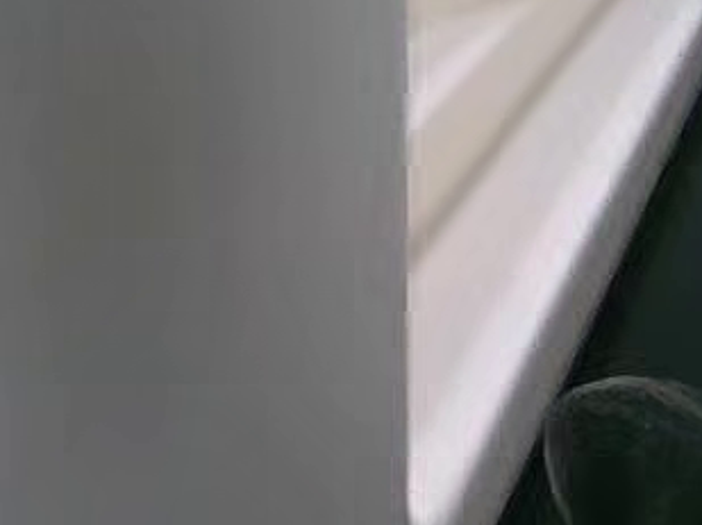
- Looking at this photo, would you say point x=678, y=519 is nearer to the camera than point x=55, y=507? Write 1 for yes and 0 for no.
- 0
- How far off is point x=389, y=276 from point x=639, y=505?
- 0.037 m
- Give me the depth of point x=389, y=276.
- 0.066 m
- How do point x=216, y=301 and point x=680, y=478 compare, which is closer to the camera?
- Point x=216, y=301
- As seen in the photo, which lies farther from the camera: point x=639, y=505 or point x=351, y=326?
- Point x=639, y=505
